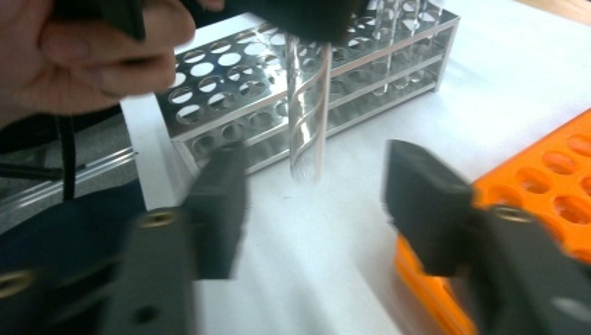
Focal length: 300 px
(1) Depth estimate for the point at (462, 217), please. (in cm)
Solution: 7.4 centimeters
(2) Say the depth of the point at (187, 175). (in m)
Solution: 0.270 meters
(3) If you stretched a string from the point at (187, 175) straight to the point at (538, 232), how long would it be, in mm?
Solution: 253 millimeters
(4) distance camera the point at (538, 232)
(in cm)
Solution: 6.4 centimeters
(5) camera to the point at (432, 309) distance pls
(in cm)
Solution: 16.2 centimeters
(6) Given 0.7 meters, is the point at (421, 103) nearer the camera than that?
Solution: Yes
